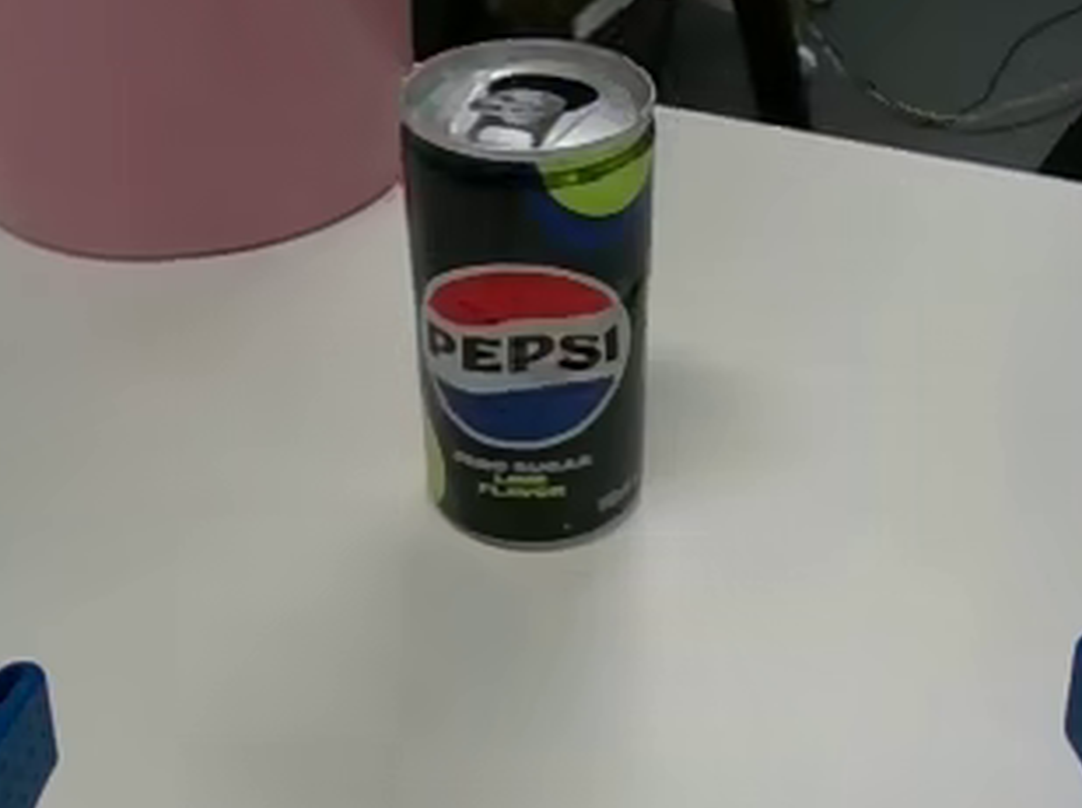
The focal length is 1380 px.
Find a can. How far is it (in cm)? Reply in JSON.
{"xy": [530, 201], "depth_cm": 26.3}
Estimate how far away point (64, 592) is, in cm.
30.3
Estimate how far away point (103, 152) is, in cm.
39.7
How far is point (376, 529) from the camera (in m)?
0.319
